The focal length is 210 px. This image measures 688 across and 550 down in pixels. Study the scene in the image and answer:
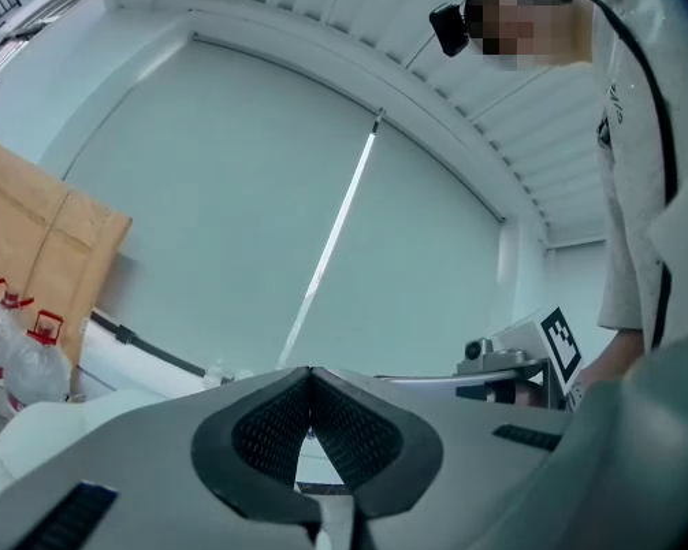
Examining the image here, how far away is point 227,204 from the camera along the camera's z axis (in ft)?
3.291

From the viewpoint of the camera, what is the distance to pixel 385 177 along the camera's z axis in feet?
4.869

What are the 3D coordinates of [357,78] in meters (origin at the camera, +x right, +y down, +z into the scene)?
(0.177, -1.574, 1.294)

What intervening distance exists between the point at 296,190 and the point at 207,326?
94.4 cm

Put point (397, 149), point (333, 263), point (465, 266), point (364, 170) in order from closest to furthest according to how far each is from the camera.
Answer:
point (333, 263), point (364, 170), point (397, 149), point (465, 266)

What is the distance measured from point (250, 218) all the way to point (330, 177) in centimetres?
59.5

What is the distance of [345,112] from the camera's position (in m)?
1.389

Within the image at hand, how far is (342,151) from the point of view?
1345 mm

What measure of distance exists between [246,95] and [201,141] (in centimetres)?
51.8

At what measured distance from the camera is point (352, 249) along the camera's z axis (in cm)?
132.1

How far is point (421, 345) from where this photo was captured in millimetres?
1533

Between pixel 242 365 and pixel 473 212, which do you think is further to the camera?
pixel 473 212

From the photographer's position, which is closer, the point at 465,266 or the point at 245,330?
the point at 245,330

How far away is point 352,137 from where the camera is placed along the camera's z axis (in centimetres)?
139.2

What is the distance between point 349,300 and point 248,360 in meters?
0.695

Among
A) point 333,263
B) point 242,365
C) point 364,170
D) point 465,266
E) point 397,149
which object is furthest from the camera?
point 465,266

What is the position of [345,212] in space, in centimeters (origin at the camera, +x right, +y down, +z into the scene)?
(1.5, -40.5, 131.7)

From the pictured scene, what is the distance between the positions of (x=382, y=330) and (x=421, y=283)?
0.480 metres

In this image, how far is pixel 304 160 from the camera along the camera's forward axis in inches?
47.94

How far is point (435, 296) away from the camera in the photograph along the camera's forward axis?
5.296 feet

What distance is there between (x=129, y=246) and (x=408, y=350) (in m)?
1.911

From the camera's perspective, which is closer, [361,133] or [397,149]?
[361,133]

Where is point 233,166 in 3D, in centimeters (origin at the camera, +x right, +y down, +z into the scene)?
(-64.1, -65.6, 102.2)
